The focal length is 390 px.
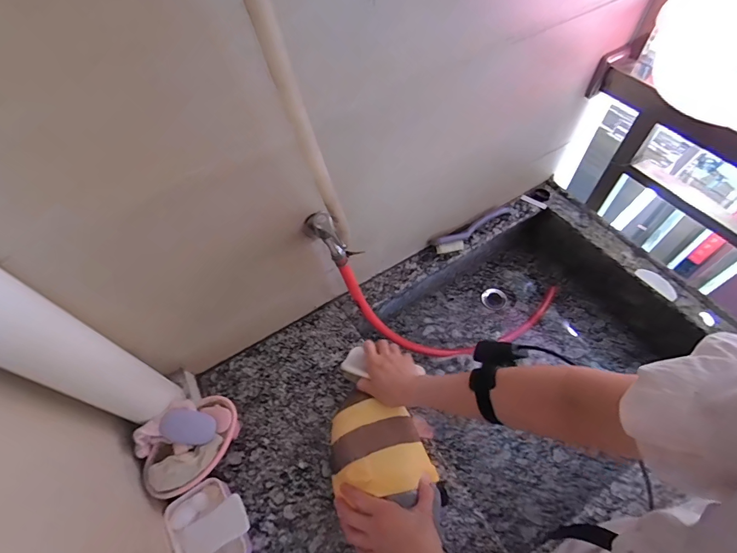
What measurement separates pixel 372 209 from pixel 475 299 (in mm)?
385

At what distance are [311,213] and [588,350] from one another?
0.712m

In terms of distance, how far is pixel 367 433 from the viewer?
1.970ft

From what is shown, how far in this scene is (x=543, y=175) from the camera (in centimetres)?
98.3

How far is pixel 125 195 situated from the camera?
0.427m

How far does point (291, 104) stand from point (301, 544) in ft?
1.977

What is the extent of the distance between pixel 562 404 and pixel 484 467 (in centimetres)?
44.6

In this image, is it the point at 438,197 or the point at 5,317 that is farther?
the point at 438,197

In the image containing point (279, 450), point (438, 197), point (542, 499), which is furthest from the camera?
point (438, 197)

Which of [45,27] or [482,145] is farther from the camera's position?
[482,145]

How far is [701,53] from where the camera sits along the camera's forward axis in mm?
867

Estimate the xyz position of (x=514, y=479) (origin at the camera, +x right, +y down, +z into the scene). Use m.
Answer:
(0.283, 0.393, 0.760)

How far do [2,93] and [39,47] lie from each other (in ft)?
0.179

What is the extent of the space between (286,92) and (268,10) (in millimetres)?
62

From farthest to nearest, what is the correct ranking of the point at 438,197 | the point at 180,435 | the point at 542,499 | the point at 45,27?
the point at 438,197 > the point at 542,499 > the point at 180,435 > the point at 45,27

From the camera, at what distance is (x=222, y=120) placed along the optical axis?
1.374 feet

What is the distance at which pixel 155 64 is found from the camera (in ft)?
1.253

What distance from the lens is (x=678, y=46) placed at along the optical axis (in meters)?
0.850

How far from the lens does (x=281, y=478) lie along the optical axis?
635 mm

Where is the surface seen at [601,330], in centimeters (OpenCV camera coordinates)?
(54.5, 12.6, 91.6)

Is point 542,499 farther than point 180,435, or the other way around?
point 542,499

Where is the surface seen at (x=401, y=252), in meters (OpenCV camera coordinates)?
(0.102, -0.073, 1.203)

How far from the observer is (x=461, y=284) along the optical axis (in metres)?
1.007
